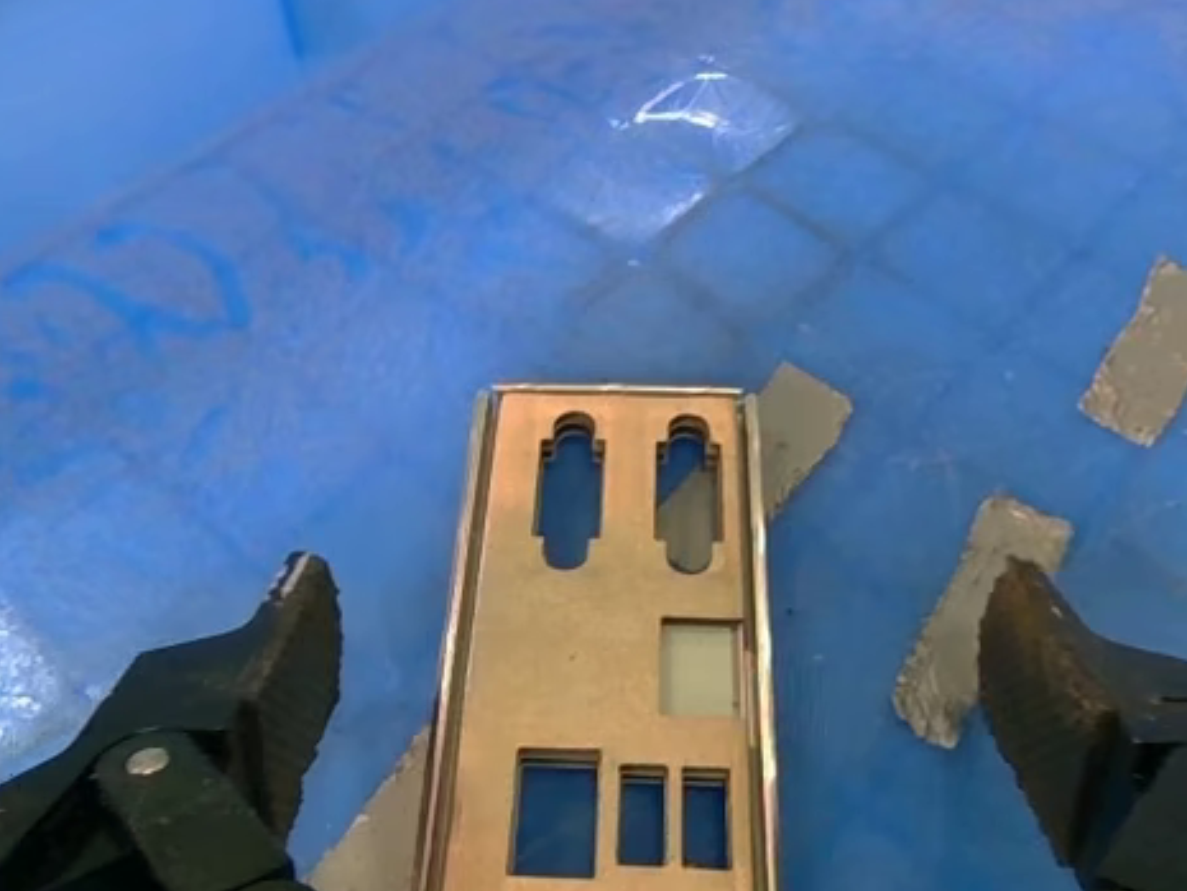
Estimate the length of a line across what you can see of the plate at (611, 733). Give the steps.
True size ≈ 4.8 cm
Edge pixels: (435, 723), (772, 723)
Size in pixels = 772 − 435 = 337 px
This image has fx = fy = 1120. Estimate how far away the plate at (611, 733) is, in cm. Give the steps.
Distance = focal length × true size ÷ size in pixels = 1120 × 4.8 ÷ 337 = 16.0 cm
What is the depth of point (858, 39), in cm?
26.1
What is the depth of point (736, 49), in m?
0.259
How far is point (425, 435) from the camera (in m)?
0.197
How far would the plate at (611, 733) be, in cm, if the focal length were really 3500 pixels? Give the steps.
Distance = focal length × true size ÷ size in pixels = 3500 × 4.8 ÷ 337 = 49.9 cm
